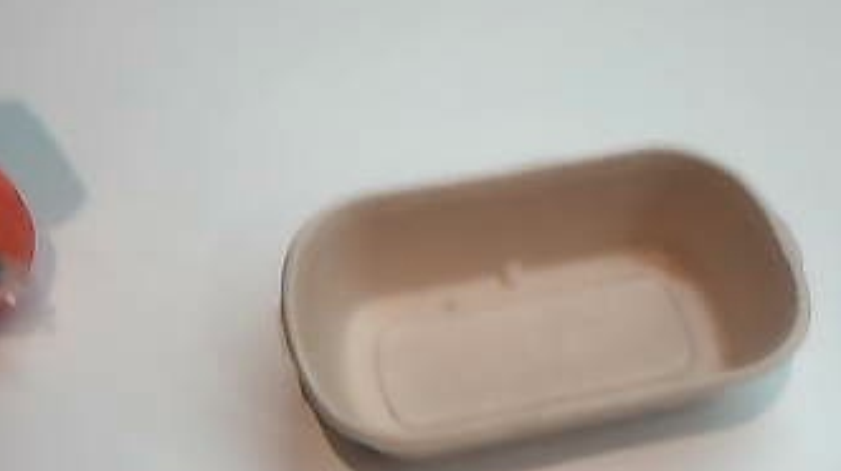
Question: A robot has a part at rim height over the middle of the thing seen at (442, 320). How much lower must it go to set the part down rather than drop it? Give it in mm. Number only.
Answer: 48

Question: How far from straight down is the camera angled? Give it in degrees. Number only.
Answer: 38

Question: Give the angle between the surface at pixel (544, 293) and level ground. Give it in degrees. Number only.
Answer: 2

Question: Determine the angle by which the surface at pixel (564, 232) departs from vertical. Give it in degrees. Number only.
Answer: 15

